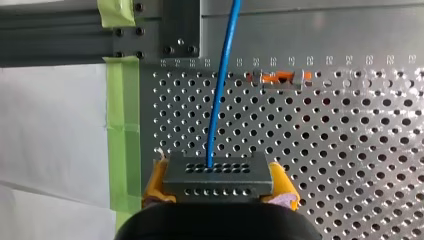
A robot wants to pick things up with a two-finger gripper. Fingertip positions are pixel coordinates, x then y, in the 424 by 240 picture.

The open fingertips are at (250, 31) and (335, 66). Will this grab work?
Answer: No

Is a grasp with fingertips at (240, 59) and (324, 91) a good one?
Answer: Yes

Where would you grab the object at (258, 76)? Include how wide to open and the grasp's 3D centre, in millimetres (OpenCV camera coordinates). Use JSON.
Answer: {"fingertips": [[275, 103], [280, 58]], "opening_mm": 34, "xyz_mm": [49, -35, 225]}

